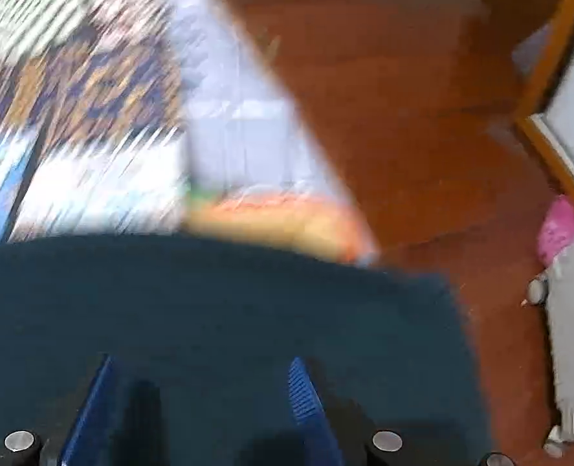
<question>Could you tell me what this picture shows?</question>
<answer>A blurry close view of a dark blue-green fabric in front of a gripper, with patterned cloth and a reddish-brown floor beyond it.</answer>
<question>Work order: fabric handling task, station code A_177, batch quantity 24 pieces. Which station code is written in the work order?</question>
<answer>The station code is A_177.</answer>
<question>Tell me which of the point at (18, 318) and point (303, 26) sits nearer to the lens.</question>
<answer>the point at (18, 318)</answer>
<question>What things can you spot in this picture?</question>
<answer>dark fabric, patterned cloth, reddish-brown floor, blue gripper fingers</answer>
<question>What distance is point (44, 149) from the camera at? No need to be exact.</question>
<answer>~248 millimetres</answer>
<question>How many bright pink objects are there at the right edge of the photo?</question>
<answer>There is one bright pink object at the right edge.</answer>
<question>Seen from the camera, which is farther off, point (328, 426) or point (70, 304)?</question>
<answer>point (70, 304)</answer>
